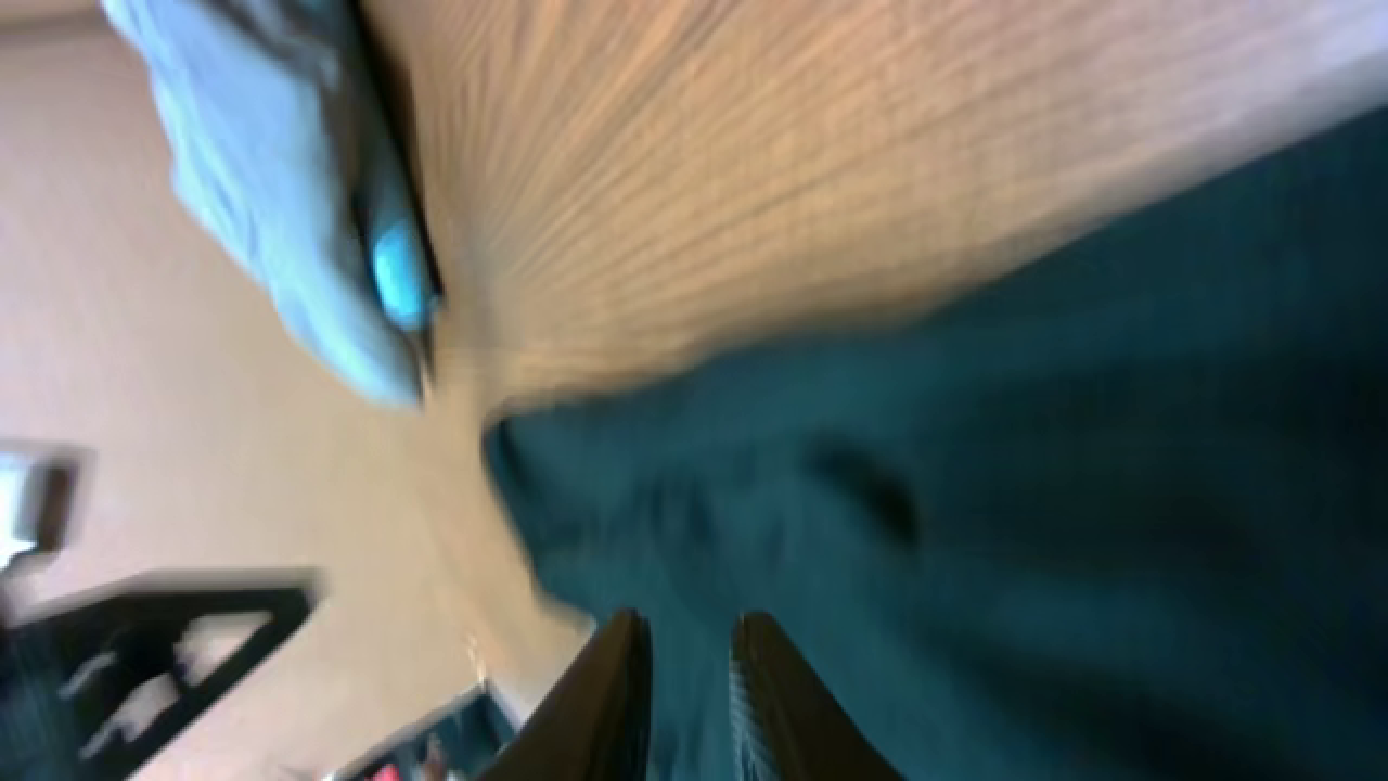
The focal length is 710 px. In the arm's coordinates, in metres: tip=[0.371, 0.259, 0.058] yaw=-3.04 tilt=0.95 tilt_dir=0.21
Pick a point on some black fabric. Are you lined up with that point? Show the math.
Black fabric: at (1033, 495)
Going straight down, the gripper lands at: (1014, 456)
Gap right in the picture ≈ 0.005 m
Gap up in the picture ≈ -0.006 m
Picture right, in the arm's axes = (cos(yaw), sin(yaw)) = (cos(-3.04), sin(-3.04)) = (-0.995, -0.101)
Picture up, in the arm's axes = (-sin(yaw), cos(yaw)) = (0.101, -0.995)
Move = gap right × picture right + gap up × picture up = 0.005 × (-0.995, -0.101) + (-0.006) × (0.101, -0.995) = (-0.006, 0.005) m
Target = tip + move = (0.371, 0.259) + (-0.006, 0.005) = (0.365, 0.264) m
Length of the move = √((-0.006)² + 0.005²) = 0.008 m
Lined up (within 0.02 m)? 0.008 < 0.02, so yes
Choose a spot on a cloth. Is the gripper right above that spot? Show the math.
Cloth: at (272, 118)
Going straight down, the gripper lands at: (1014, 456)
Gap right in the picture ≈ -0.407 m
Gap up in the picture ≈ 0.016 m
Picture right, in the arm's axes = (cos(yaw), sin(yaw)) = (cos(-3.04), sin(-3.04)) = (-0.995, -0.101)
Picture up, in the arm's axes = (-sin(yaw), cos(yaw)) = (0.101, -0.995)
Move = gap right × picture right + gap up × picture up = -0.407 × (-0.995, -0.101) + 0.016 × (0.101, -0.995) = (0.407, 0.025) m
Target = tip + move = (0.371, 0.259) + (0.407, 0.025) = (0.778, 0.284) m
Length of the move = √(0.407² + 0.025²) = 0.408 m
Lined up (within 0.02 m)? 0.408 ≥ 0.02, so no
